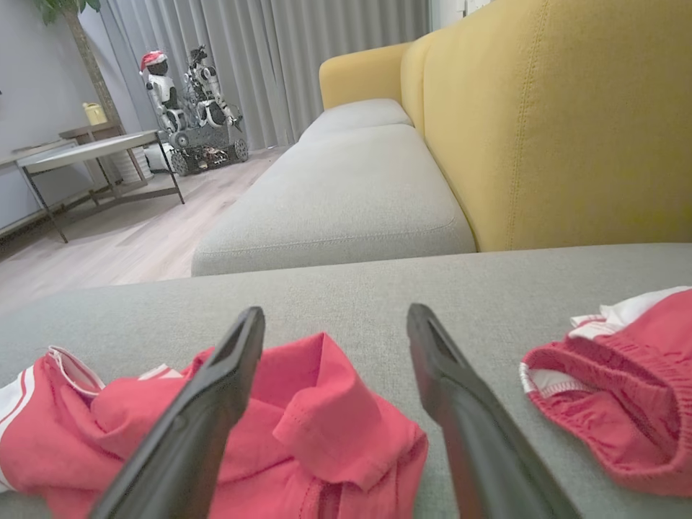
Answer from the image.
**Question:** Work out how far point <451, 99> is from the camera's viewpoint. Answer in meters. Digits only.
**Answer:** 0.88

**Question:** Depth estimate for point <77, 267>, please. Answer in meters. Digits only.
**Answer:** 1.65

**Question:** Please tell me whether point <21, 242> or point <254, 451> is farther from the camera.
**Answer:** point <21, 242>

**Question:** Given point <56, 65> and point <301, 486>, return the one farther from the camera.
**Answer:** point <56, 65>

